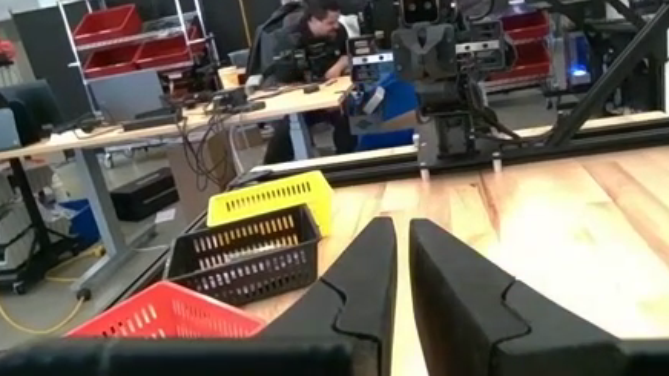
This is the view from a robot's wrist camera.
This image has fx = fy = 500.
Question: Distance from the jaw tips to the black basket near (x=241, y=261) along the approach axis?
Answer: The black basket near (x=241, y=261) is 31.4 cm ahead.

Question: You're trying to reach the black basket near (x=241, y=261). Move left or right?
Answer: Left, as far as I can tell.

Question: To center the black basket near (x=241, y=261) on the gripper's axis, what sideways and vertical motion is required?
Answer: Move 12.1 cm left and 19.8 cm down.

